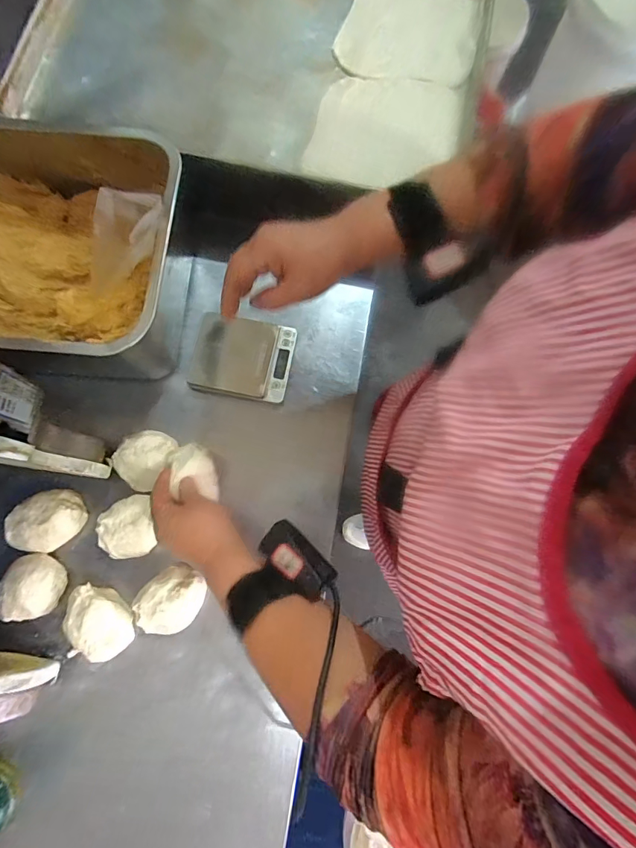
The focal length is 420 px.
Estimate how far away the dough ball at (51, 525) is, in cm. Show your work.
Edge pixels: (4, 521), (87, 521)
Real size: about 9.7 cm
Size in pixels = 87 - 4 = 83 px
Depth = focal length * real size / size in pixels = 420 * 9.7 / 83 = 49.1 cm
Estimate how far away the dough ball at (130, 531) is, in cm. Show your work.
Edge pixels: (132, 495), (132, 558)
Real size: about 7.5 cm
Size in pixels = 558 - 495 = 63 px
Depth = focal length * real size / size in pixels = 420 * 7.5 / 63 = 50.0 cm
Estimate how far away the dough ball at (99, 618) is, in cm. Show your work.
Edge pixels: (91, 584), (91, 663)
Real size: about 8.8 cm
Size in pixels = 663 - 584 = 79 px
Depth = focal length * real size / size in pixels = 420 * 8.8 / 79 = 46.8 cm
